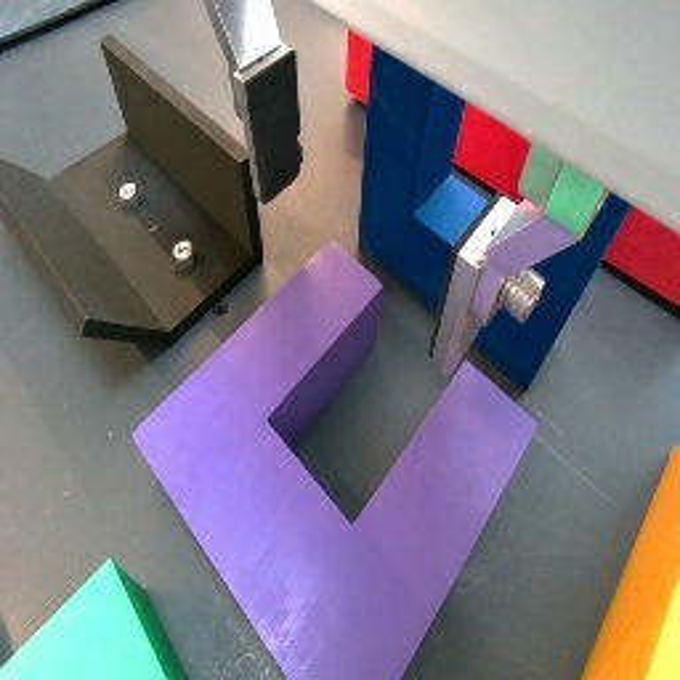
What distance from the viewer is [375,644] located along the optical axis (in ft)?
0.369

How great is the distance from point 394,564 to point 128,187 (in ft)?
0.652

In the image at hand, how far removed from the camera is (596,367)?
0.191 metres

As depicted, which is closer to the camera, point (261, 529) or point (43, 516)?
point (261, 529)

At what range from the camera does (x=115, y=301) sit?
17.6 cm

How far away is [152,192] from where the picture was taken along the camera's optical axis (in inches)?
9.07

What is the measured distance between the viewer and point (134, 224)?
0.219 metres

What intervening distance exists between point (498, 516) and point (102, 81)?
0.328 m

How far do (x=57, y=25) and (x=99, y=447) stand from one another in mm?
303

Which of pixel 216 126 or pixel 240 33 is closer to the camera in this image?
pixel 240 33

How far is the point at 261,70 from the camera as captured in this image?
15.3 centimetres

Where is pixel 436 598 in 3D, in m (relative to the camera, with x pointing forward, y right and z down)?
(0.118, 0.030, 0.056)

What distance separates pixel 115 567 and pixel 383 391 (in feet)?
0.366

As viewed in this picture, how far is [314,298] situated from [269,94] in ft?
0.203

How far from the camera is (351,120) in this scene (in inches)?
10.90

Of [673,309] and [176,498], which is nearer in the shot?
[176,498]

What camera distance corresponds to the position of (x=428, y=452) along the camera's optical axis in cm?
13.8

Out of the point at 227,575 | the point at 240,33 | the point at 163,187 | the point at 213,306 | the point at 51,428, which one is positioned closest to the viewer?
the point at 227,575

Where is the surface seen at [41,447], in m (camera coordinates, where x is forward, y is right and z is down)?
(0.169, -0.120, 0.033)

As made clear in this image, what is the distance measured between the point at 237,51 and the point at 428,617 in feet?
0.506

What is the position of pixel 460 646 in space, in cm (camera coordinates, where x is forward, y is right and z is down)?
(13.9, 4.3, 7.8)

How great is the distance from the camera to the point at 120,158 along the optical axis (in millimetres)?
244

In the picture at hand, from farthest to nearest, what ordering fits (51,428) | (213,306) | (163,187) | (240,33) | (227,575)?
(163,187)
(213,306)
(51,428)
(240,33)
(227,575)
